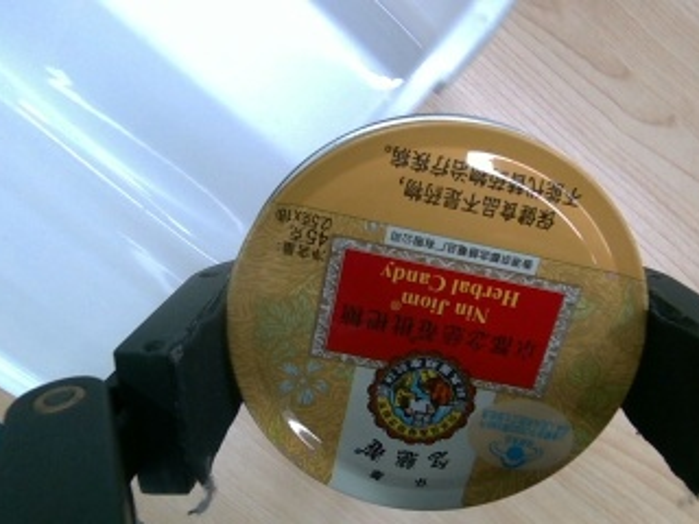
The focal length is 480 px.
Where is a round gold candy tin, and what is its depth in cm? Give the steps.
Position in the image: (440, 293)
Edge pixels: (228, 312), (643, 312)
Size in pixels = 643 - 228 = 415 px
True size ≈ 6.1 cm
Distance from the camera = focal length × true size / size in pixels = 480 × 6.1 / 415 = 7.1 cm
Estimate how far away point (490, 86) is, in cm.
22.9
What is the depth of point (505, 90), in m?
0.23
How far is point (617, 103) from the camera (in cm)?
23.2
